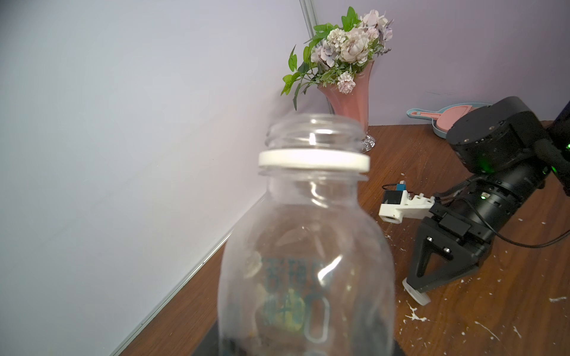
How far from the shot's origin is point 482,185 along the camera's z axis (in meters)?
0.246

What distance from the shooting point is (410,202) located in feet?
1.011

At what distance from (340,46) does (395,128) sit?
0.353 meters

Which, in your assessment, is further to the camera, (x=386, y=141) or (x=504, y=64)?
(x=386, y=141)

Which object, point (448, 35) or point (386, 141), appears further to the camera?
point (386, 141)

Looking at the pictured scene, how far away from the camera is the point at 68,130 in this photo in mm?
380

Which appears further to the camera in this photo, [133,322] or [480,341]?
[133,322]

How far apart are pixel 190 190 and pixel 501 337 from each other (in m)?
0.643

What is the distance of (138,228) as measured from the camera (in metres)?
0.495

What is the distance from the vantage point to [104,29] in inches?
14.90

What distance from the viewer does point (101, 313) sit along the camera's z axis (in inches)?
19.20

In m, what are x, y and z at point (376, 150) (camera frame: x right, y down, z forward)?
(0.287, -0.127, 0.625)

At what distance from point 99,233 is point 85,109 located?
0.811ft

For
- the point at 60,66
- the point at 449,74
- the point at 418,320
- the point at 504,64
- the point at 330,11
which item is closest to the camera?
the point at 418,320

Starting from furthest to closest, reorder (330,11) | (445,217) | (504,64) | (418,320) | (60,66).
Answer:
(330,11) > (504,64) > (60,66) > (418,320) > (445,217)

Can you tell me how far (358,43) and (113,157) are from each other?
22.29 inches

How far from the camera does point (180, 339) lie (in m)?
0.447

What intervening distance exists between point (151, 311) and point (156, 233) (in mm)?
217

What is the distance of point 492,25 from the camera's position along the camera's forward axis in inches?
16.98

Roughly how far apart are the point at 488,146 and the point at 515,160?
0.114ft

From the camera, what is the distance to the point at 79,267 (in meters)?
0.440

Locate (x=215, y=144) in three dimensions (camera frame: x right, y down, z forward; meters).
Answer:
(-0.198, -0.129, 0.566)

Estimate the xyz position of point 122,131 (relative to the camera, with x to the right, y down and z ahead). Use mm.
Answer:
(-351, -126, 431)
